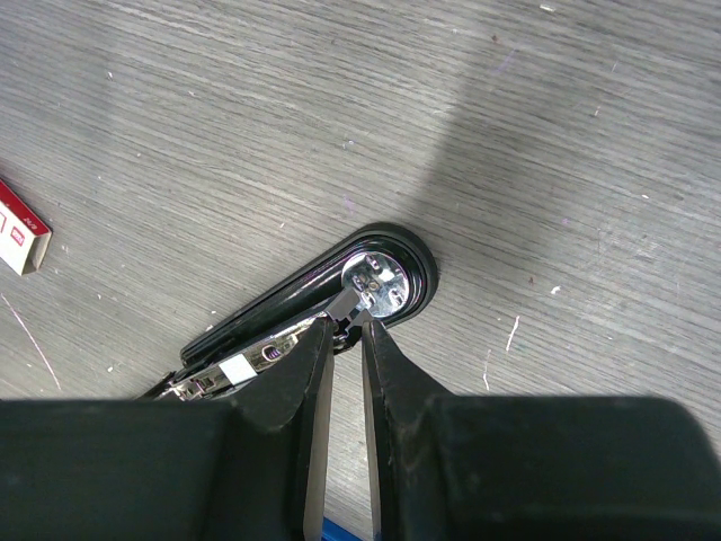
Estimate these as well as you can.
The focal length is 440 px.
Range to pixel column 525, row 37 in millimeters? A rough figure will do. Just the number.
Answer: 132
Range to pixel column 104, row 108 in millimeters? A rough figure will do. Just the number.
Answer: 205
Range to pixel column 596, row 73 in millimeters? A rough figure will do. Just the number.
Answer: 129
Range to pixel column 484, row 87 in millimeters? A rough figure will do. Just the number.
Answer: 142
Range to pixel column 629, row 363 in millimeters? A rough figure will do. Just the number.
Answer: 161
